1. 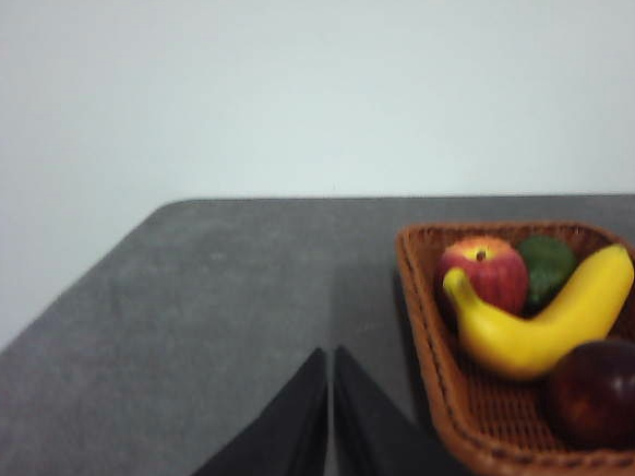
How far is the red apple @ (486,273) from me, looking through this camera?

35.1cm

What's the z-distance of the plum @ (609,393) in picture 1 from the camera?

25.7cm

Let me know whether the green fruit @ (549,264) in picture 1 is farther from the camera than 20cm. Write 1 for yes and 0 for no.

1

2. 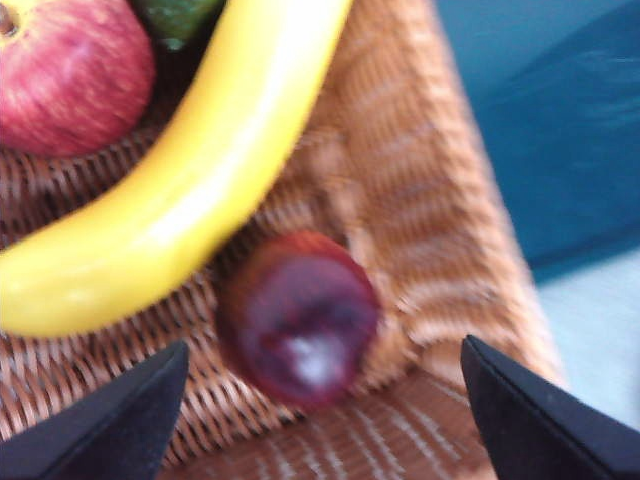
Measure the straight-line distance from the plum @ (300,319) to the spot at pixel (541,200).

15.0cm

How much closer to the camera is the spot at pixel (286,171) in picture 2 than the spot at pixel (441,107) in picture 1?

47.2cm

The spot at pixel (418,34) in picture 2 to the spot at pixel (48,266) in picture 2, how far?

14.6cm

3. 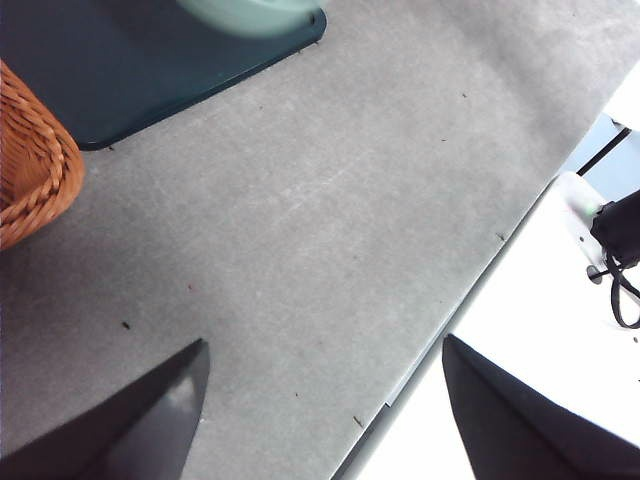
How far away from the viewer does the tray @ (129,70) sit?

33.1cm

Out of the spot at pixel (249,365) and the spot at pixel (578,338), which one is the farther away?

The spot at pixel (578,338)

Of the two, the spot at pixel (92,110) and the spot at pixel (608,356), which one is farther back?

The spot at pixel (608,356)

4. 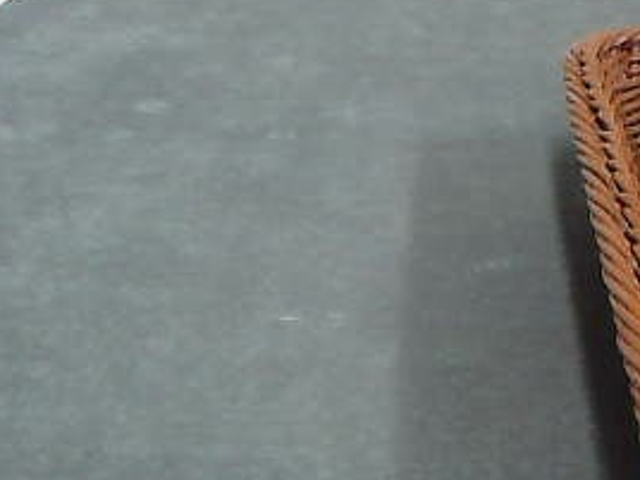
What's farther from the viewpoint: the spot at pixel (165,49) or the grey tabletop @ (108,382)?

The spot at pixel (165,49)

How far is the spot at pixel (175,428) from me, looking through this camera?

32.6cm

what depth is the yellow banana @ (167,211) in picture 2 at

15.9cm

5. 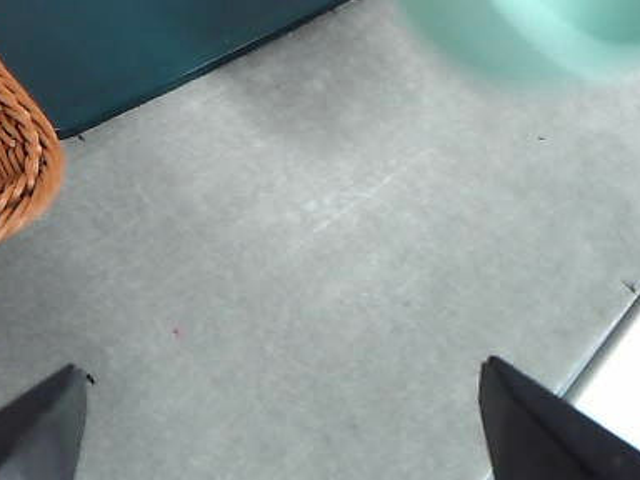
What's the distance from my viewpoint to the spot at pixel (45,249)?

34.2cm

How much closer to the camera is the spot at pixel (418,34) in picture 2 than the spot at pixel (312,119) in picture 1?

52.7cm

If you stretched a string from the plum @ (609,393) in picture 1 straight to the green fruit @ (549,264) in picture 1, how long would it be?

15.1cm

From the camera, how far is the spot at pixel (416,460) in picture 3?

30.7cm

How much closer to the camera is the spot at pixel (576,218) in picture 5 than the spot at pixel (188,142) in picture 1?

23.6cm

